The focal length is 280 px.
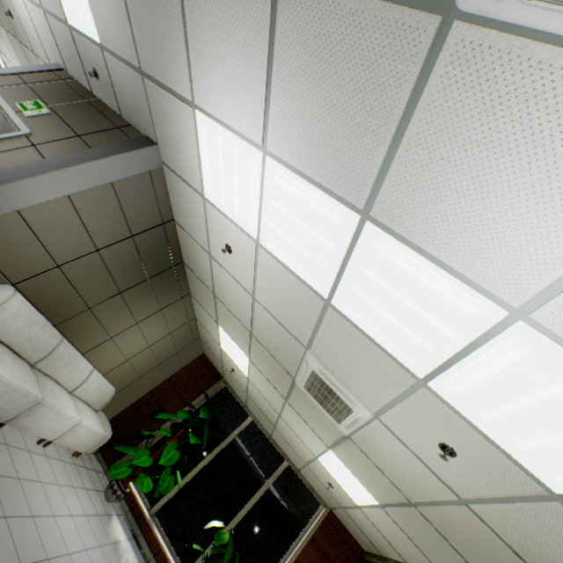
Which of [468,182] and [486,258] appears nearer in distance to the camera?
[468,182]

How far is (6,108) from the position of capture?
3.73m

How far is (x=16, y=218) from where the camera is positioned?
3078 mm

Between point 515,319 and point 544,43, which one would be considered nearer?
point 544,43

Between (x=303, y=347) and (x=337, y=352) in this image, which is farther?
(x=303, y=347)

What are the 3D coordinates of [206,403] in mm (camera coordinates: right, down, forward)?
(-2063, 3342, 7723)

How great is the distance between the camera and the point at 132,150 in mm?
3469

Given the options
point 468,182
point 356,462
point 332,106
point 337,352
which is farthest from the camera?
point 356,462

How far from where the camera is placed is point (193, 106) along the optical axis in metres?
2.69

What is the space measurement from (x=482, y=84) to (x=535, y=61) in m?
0.16

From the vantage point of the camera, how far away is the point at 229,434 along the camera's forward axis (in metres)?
7.32

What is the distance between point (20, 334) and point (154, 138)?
310 centimetres

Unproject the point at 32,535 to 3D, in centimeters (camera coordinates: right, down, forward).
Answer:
(-274, 279, 309)

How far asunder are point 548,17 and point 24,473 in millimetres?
6022

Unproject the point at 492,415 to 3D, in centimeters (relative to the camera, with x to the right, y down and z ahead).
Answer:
(142, 91, 190)

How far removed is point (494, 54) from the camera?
107cm

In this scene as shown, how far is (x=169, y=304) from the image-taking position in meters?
5.87

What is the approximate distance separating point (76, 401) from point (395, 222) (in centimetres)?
605

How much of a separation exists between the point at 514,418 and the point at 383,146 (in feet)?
6.14

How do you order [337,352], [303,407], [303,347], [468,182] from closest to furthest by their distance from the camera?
1. [468,182]
2. [337,352]
3. [303,347]
4. [303,407]

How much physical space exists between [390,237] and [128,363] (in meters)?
6.29

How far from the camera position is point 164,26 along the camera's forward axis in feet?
7.86

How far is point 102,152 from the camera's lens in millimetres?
3365
